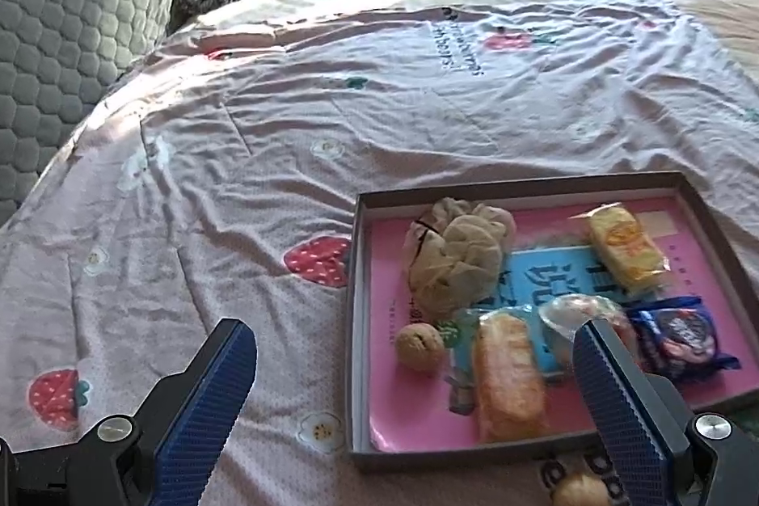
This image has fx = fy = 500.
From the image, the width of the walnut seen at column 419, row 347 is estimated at 3.3 cm.
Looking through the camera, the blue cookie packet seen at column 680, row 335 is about 30.2 cm away.
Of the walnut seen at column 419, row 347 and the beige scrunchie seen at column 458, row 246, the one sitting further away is the beige scrunchie.
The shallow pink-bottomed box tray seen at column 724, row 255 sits 36.0 cm from the camera.
